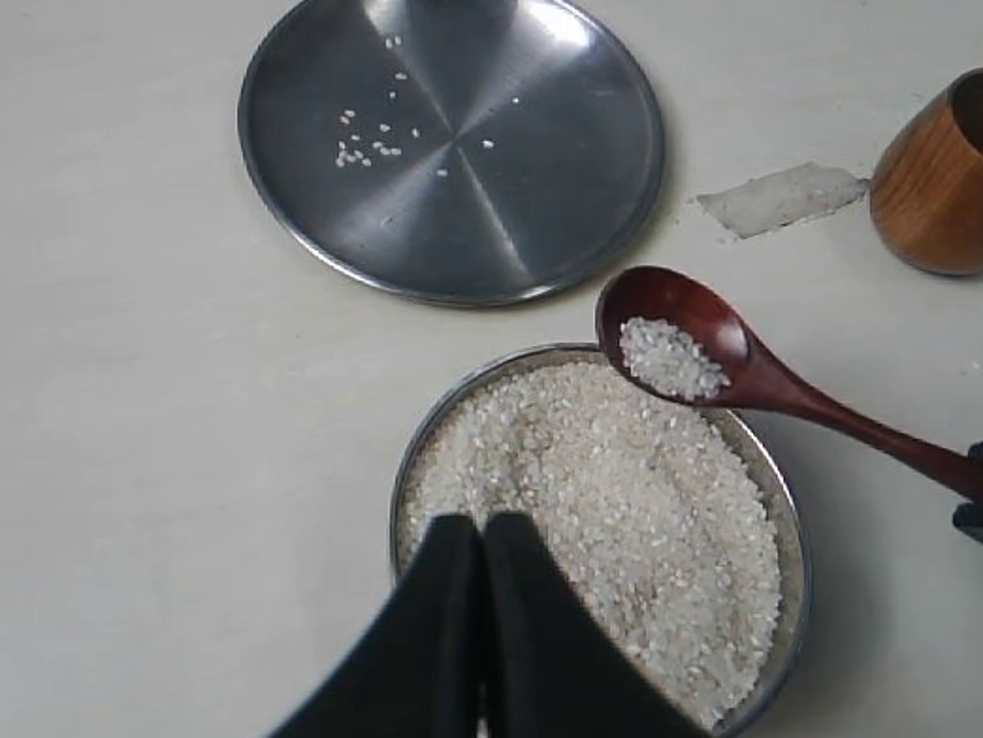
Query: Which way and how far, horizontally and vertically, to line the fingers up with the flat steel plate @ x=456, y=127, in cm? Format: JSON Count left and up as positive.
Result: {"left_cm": 0.8, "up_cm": 0.9}
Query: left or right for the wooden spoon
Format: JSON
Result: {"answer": "right"}
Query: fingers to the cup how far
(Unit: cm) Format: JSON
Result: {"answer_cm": 36.1}
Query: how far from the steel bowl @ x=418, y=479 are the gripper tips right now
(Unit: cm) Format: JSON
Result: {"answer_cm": 18.7}
